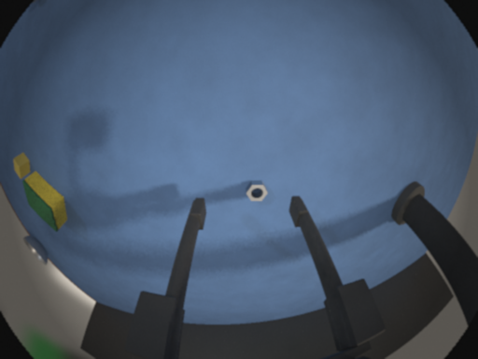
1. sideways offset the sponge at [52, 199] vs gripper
left 32.0 cm
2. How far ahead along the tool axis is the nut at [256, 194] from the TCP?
3.3 cm
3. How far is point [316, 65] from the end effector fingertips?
14.3 cm
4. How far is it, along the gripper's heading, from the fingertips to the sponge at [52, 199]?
1.1 cm
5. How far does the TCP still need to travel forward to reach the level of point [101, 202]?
3.4 cm
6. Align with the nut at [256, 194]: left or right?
right
